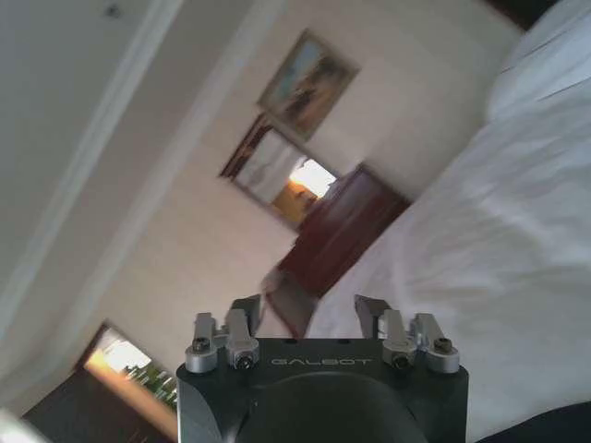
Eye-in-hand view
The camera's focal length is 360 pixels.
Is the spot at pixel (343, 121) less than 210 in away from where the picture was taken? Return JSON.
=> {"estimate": true}
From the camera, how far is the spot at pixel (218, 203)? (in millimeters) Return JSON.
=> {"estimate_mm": 3700}
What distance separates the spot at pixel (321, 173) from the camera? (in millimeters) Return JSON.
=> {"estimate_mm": 3399}
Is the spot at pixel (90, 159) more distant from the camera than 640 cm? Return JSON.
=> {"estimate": false}
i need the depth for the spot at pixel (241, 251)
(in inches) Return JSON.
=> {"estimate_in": 147.5}
